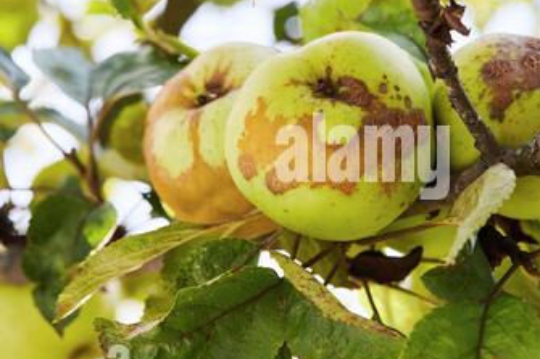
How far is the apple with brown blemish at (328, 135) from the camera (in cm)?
60.5
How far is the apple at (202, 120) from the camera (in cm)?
66.4
